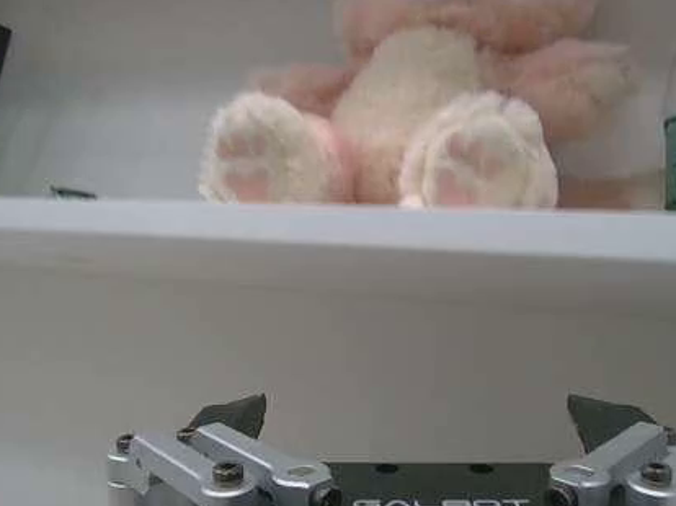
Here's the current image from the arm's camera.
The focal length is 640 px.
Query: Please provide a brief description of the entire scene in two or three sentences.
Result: A fluffy pink and cream stuffed animal sits on a white shelf, with its head beyond the top of the frame. Small portions of other dark and green items are visible near the edges of the view. A metallic gripper with dark fingertips occupies the bottom of the image, in front of a plain pale surface.
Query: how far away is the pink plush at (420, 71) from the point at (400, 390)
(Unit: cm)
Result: 24.5 centimetres.
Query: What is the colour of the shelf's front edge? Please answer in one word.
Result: White
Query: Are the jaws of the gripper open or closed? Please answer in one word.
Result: Open
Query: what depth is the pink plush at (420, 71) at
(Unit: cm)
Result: 39.0 centimetres.
